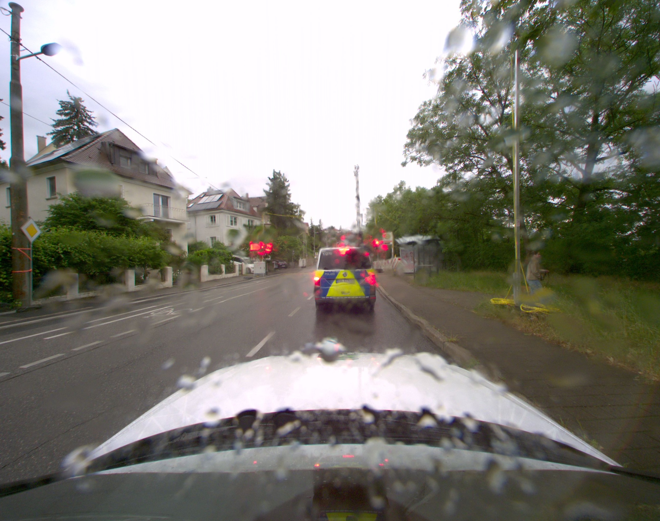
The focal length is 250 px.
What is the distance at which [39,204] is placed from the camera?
17658mm

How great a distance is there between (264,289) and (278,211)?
109ft

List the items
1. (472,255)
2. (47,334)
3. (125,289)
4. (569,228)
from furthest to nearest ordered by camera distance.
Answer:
(472,255) > (125,289) > (569,228) > (47,334)

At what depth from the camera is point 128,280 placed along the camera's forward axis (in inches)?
460

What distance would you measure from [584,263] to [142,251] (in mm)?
20412

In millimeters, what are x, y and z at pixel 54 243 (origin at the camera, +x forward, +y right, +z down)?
(8968, -10168, -573)

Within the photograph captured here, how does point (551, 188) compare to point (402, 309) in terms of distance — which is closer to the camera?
point (402, 309)

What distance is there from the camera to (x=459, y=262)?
19.4 m

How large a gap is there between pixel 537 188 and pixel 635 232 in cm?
336

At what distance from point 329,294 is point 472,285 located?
284 inches

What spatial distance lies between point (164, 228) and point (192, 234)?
1597 centimetres

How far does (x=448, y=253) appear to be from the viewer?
891 inches

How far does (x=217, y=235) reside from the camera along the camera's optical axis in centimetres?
3465

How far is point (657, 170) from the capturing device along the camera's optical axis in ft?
25.3

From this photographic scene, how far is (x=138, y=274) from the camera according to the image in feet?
42.2

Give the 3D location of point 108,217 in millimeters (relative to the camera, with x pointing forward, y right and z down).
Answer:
(13782, -12600, -2263)

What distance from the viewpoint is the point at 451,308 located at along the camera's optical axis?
6.63 meters

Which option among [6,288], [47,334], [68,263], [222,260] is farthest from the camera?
[222,260]

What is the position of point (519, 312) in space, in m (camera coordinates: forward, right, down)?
(4.69, 3.51, 1.00)

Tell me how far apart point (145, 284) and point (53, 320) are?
6.99 meters

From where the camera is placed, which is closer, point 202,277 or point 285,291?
point 285,291

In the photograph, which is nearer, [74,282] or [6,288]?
[6,288]

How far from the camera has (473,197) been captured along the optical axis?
11.4 meters
